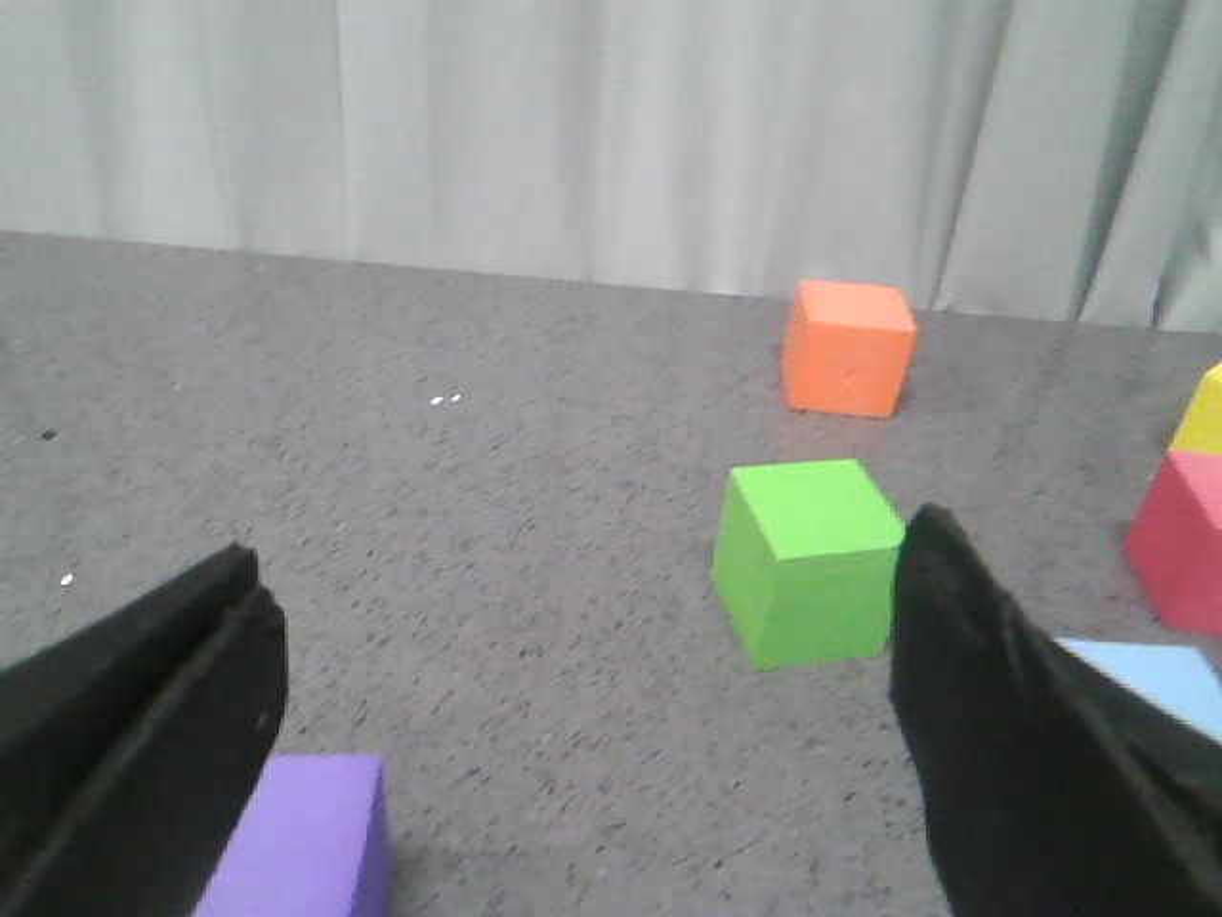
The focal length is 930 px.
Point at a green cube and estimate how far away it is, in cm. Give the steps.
Position in the image: (806, 558)
Opposite edges: (802, 463), (815, 661)
Span in pixels = √((815 - 802)² + (661 - 463)²) = 198 px
Physical span ≈ 8.5 cm
Distance = focal length × physical span / span in pixels = 930 × 8.5 / 198 = 39.9 cm
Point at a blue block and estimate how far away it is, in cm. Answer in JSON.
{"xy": [1156, 677], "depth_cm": 32.7}
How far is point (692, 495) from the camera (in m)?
0.495
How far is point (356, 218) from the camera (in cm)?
69.6
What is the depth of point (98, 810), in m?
0.069
